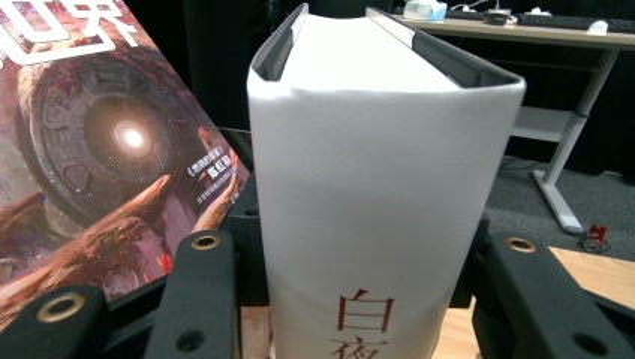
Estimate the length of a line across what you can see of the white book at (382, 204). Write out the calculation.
True size ≈ 4.6 cm
Edge pixels: (255, 159), (473, 236)
Size in pixels = √((473 − 255)² + (236 − 159)²) = 231 px
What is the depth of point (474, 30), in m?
1.079
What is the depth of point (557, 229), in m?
1.377
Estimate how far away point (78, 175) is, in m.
0.152
